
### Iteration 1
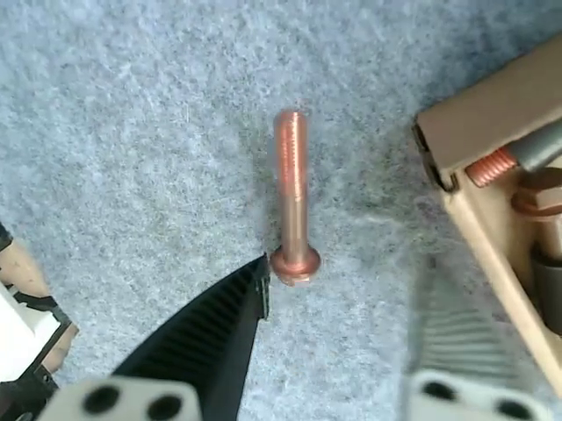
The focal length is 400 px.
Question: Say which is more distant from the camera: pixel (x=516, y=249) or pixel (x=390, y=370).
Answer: pixel (x=390, y=370)

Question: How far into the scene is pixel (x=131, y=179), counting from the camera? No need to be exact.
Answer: 166 mm

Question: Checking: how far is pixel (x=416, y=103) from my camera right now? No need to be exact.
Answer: 134 mm

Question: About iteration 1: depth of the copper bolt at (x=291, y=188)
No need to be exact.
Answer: 142 mm

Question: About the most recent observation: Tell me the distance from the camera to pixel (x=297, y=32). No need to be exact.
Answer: 130 mm


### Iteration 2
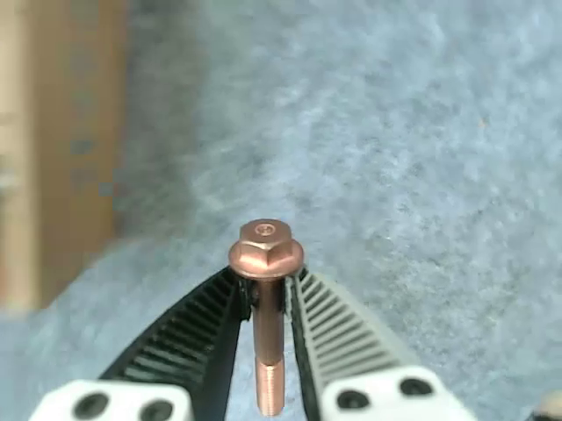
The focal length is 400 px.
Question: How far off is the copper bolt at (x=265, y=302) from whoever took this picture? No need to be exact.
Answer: 113 mm

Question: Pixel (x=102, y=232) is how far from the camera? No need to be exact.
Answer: 145 mm

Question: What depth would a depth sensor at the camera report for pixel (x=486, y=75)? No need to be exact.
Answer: 127 mm

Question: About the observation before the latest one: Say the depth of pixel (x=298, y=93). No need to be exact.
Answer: 138 mm

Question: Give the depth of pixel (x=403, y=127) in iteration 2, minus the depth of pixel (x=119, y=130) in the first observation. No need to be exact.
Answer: -21 mm

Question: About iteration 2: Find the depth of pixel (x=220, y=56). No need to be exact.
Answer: 129 mm

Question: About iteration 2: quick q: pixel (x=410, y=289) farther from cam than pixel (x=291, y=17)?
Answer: yep

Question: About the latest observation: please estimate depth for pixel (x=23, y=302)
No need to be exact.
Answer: 111 mm

